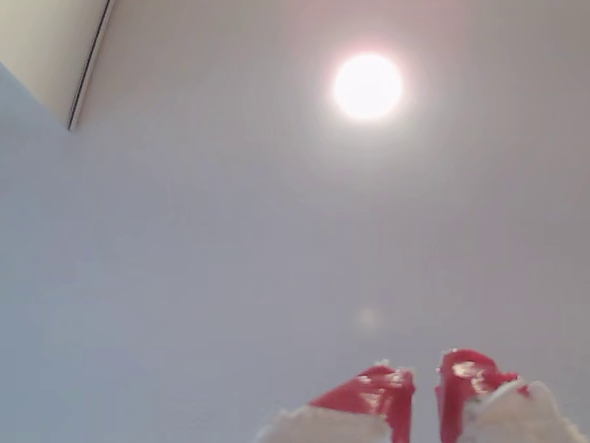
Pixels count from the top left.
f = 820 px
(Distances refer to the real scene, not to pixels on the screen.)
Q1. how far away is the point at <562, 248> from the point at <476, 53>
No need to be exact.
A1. Straight line: 10 in.

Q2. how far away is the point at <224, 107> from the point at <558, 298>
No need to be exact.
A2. Straight line: 17 in.

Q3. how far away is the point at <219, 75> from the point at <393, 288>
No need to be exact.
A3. Straight line: 13 in.

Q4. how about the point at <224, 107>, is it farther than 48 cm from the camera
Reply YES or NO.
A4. YES

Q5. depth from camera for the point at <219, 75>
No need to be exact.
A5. About 38 in from the camera.

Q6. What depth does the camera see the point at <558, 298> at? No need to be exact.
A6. Looks like 34 in.

